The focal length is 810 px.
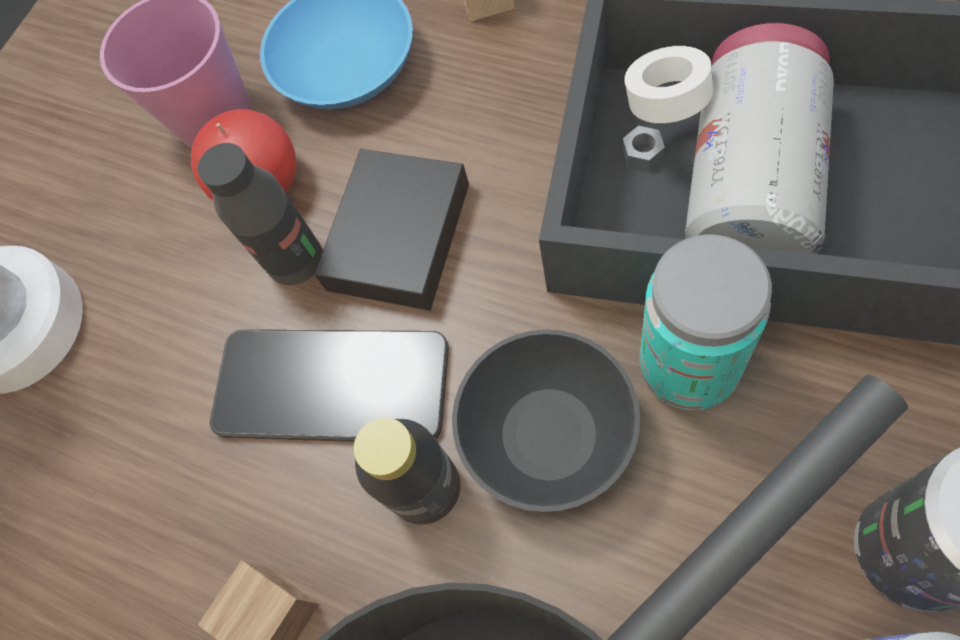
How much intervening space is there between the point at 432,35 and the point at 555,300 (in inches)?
10.13

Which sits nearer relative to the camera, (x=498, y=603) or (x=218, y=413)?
(x=498, y=603)

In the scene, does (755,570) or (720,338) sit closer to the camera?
(720,338)

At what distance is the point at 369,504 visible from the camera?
514mm

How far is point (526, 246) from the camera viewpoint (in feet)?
1.868

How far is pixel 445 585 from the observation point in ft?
1.235

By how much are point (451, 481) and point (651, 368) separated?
0.135 m

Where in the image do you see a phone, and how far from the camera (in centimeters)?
(327, 382), 54.2 centimeters

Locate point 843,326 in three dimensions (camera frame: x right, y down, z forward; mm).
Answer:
(228, 4, 508)

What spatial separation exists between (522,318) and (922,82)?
32.2cm

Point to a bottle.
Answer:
[260,214]

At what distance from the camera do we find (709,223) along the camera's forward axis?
483 mm

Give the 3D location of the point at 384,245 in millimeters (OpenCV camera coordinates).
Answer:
(-65, -51, 553)

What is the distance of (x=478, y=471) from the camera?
0.479m

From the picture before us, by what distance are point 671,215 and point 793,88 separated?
11.2 centimetres

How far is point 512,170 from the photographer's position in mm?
595

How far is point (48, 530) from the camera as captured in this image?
538mm

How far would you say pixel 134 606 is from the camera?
20.07 inches

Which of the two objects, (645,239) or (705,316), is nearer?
(705,316)
